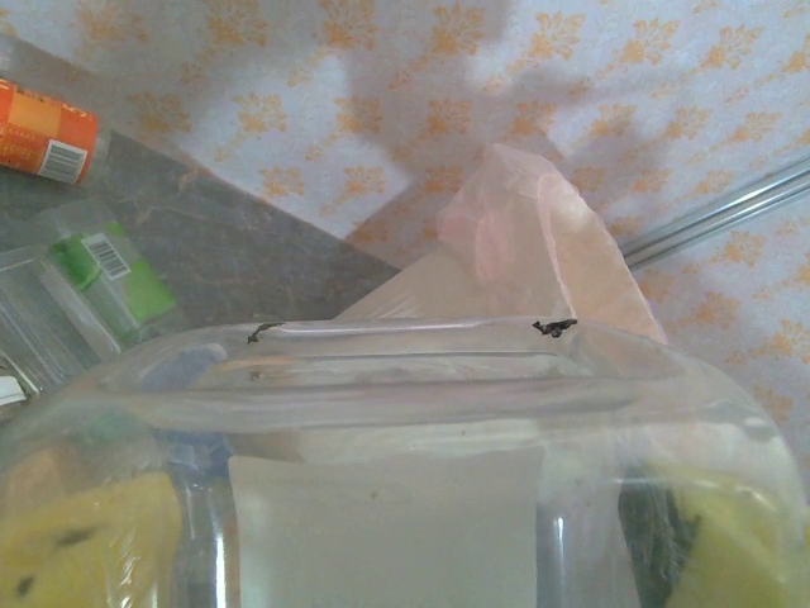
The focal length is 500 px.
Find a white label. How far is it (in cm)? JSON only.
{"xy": [99, 247], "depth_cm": 34.5}
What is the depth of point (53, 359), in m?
0.304
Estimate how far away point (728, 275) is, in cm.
69.2
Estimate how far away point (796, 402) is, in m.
0.603
